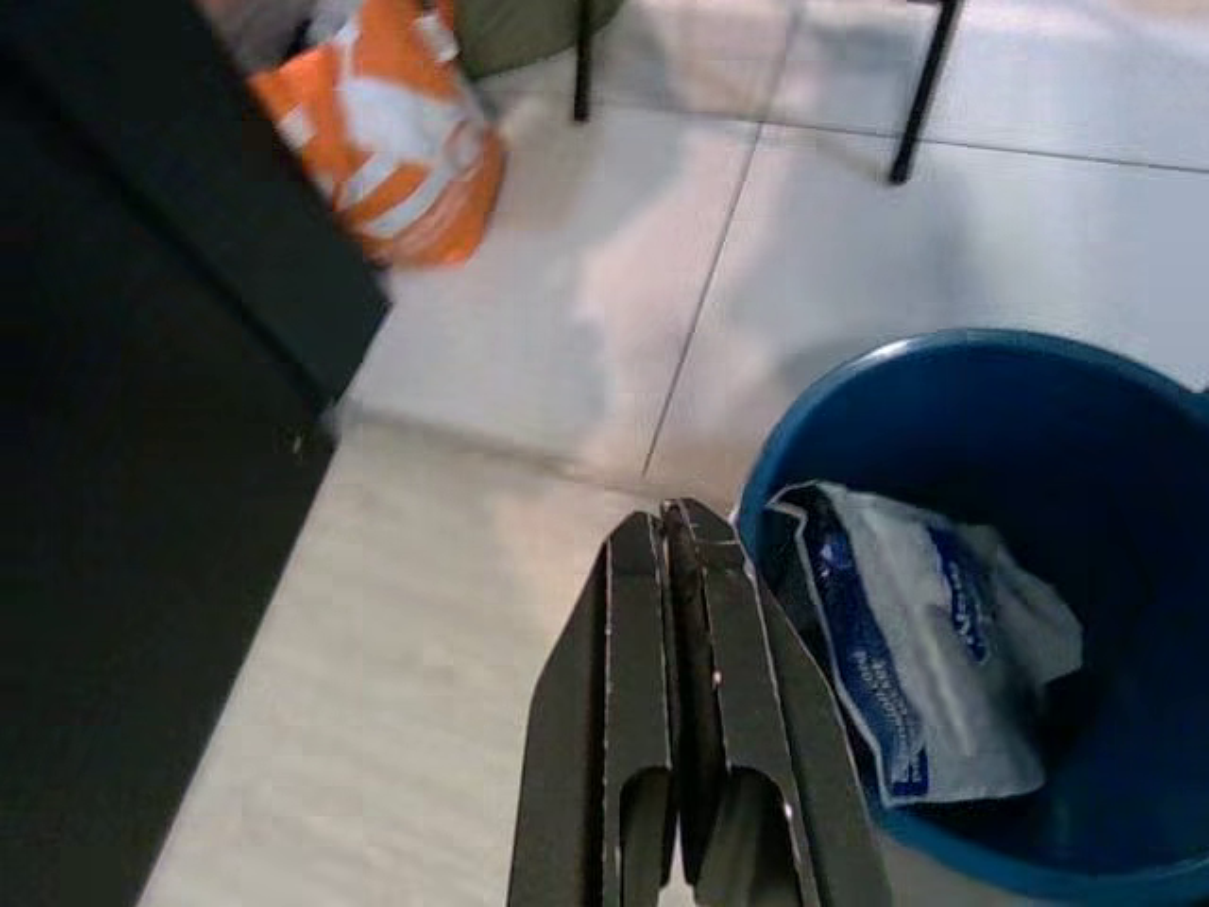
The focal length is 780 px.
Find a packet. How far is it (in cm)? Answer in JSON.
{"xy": [907, 632], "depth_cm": 44.1}
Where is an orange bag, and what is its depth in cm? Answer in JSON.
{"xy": [397, 131], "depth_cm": 74.3}
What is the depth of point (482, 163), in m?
0.872
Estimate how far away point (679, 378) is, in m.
0.817
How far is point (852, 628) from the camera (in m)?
0.418
